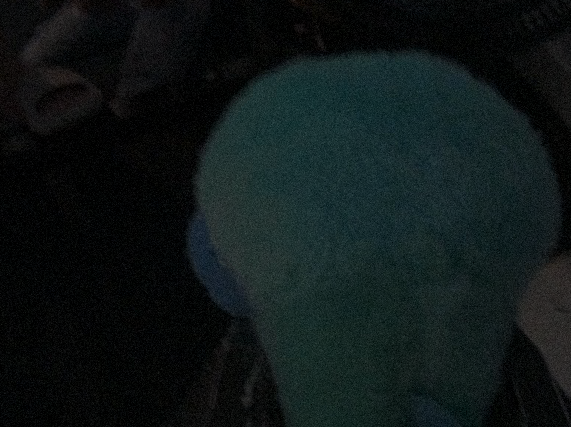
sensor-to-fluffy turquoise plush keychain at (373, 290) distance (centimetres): 6.6
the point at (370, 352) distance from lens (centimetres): 6.6
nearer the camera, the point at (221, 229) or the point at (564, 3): point at (221, 229)
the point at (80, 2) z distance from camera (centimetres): 111.5
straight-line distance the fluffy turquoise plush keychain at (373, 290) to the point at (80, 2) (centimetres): 118.7
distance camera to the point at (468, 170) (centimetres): 6.7
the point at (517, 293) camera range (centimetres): 7.0
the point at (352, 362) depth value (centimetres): 6.6
